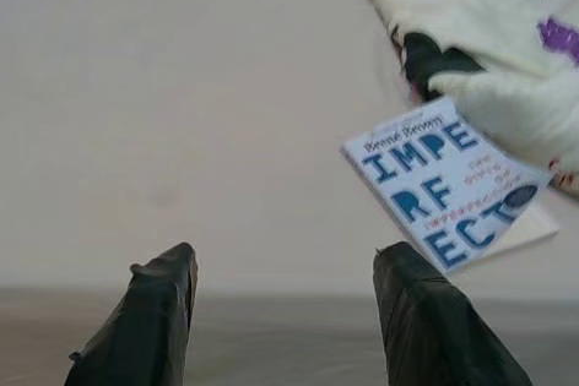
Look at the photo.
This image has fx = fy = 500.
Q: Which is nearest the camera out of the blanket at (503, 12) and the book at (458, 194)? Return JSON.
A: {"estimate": "book"}
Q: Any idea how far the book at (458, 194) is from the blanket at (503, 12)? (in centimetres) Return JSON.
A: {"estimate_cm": 38}
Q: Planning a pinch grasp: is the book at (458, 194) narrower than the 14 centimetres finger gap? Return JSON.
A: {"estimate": false}
